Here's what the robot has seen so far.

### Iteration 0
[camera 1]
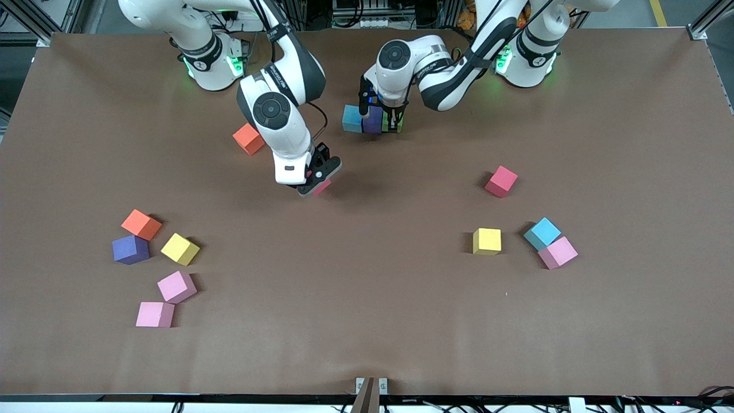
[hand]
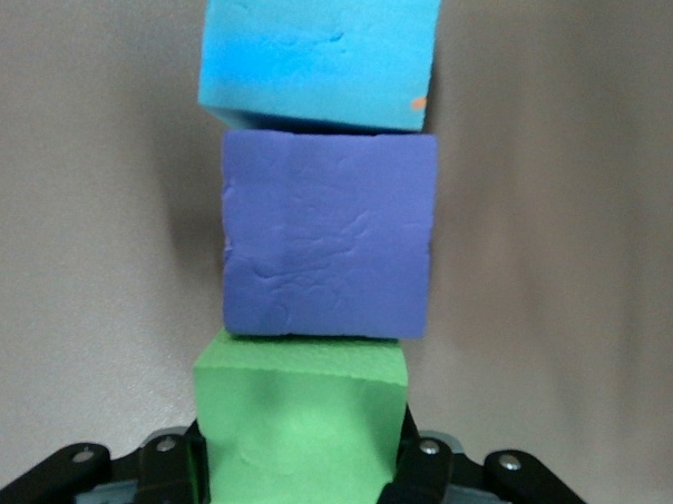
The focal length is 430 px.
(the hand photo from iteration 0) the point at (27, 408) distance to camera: 0.175 meters

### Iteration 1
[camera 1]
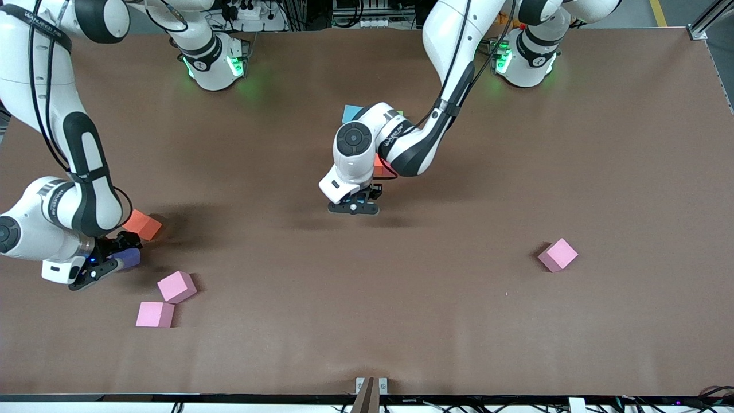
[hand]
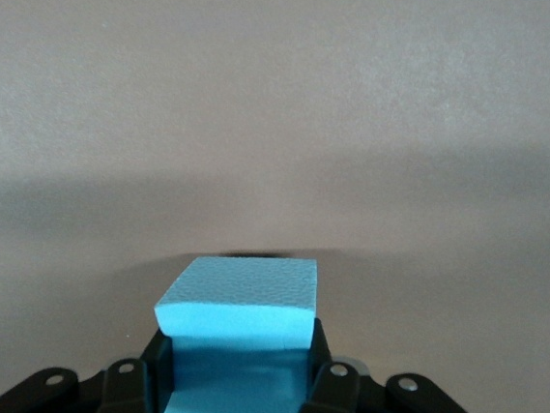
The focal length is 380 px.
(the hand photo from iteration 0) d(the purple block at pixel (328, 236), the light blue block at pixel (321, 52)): 0.049 meters
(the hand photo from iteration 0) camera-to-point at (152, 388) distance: 0.181 meters
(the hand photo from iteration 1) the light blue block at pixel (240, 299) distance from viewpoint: 0.133 meters
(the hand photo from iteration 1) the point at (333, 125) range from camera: 0.199 meters
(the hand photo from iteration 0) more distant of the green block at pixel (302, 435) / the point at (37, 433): the point at (37, 433)
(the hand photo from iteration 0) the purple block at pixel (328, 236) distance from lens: 0.123 meters
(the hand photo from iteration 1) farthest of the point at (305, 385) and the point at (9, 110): the point at (9, 110)
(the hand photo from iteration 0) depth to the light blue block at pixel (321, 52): 0.115 meters
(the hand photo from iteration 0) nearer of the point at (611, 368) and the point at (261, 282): the point at (261, 282)
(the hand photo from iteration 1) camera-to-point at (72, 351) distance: 0.212 meters
